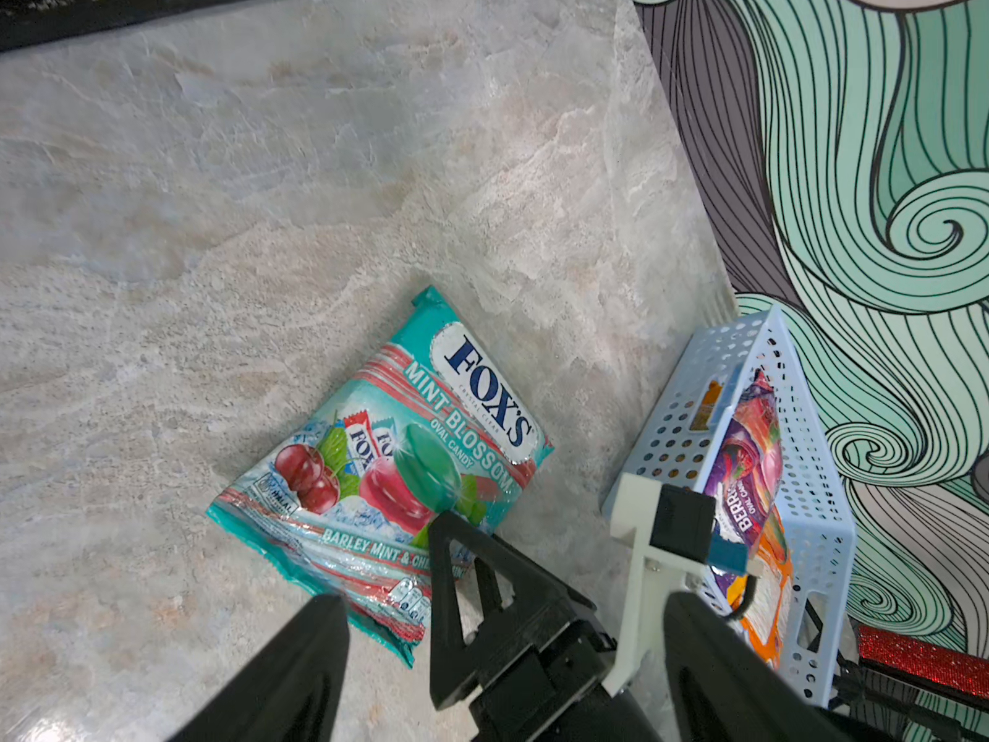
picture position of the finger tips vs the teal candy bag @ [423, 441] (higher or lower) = lower
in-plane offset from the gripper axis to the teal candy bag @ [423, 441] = left 1.8 inches, then down 1.9 inches
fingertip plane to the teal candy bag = 5.2 inches
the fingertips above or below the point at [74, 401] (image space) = below
